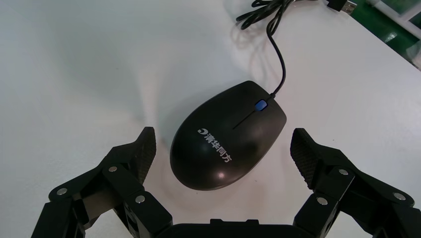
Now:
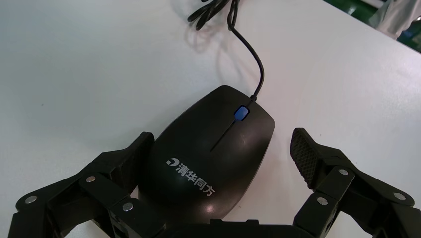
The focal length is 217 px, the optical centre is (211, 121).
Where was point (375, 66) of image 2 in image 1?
[389, 91]
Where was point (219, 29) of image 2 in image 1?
[260, 32]
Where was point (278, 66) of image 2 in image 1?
[302, 74]
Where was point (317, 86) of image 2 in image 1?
[332, 97]
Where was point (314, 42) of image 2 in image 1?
[338, 59]
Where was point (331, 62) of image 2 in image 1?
[349, 79]
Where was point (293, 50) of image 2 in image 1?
[318, 63]
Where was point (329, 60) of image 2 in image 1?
[348, 78]
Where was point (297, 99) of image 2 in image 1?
[311, 104]
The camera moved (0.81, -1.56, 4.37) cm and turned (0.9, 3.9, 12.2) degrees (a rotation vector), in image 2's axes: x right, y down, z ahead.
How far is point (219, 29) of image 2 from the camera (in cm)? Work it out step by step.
In image 1: (260, 32)
Lens distortion: small
With the camera's turn undone = (260, 32) rotated by (-0.9, -3.9, -12.2) degrees = (225, 30)
Shift in x = 225 - 219 = 6 px, too small to triangulate
Depth by eye ~ 22.3 cm
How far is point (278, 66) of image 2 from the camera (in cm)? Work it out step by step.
In image 1: (302, 74)
Lens distortion: small
With the camera's turn undone = (302, 74) rotated by (-0.9, -3.9, -12.2) degrees = (274, 63)
Shift in x = 274 - 278 = -4 px, too small to triangulate
Depth by eye ~ 21.9 cm
